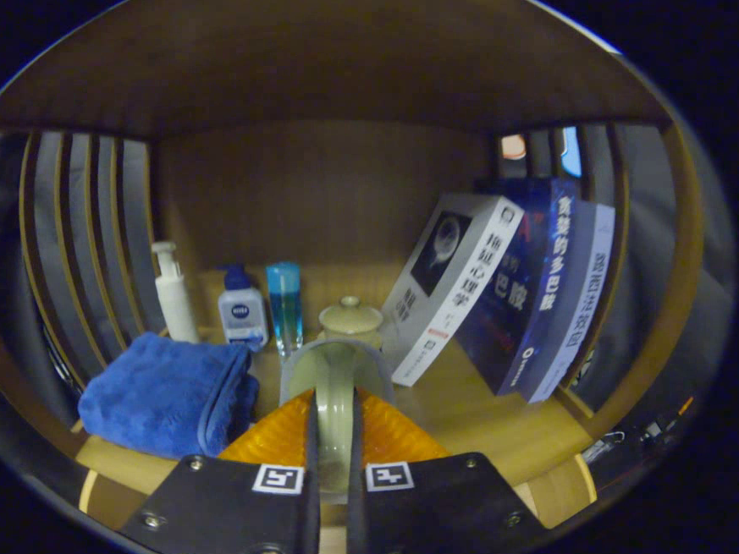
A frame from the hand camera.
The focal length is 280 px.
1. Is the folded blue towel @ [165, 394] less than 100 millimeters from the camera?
no
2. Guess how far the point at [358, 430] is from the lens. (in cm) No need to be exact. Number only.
10
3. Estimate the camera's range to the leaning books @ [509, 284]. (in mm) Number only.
274
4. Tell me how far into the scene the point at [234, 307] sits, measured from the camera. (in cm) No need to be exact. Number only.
31
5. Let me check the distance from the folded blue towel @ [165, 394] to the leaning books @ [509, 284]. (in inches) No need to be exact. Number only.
14
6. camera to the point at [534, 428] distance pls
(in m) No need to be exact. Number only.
0.21
